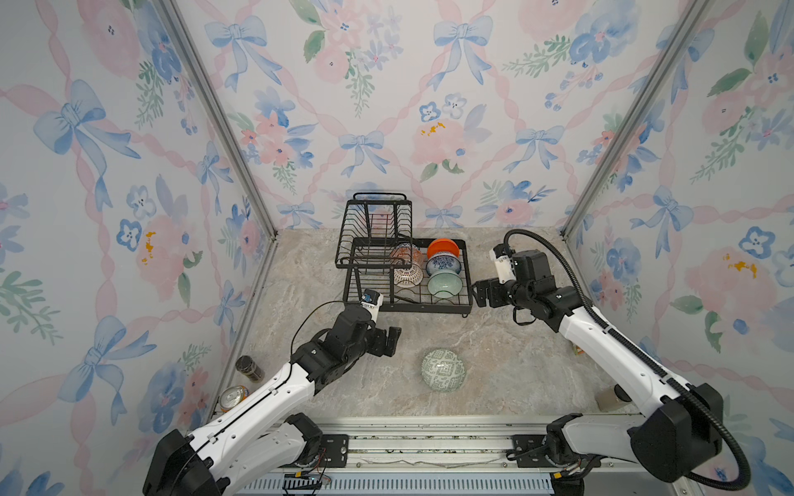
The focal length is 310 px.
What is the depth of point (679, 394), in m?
0.417
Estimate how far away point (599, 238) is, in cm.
106.6
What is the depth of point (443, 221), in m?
1.238
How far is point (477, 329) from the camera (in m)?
0.968
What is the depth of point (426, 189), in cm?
111.9
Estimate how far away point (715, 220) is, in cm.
67.3
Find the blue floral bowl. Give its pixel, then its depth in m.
(443, 261), 1.073 m
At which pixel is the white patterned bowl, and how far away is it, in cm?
(410, 277), 105.8 cm
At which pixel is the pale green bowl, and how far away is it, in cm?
(445, 284), 100.7 cm
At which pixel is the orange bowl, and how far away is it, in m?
(440, 245), 1.073 m
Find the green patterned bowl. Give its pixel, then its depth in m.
(443, 370), 0.873 m
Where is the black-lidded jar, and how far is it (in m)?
(605, 401), 0.820 m
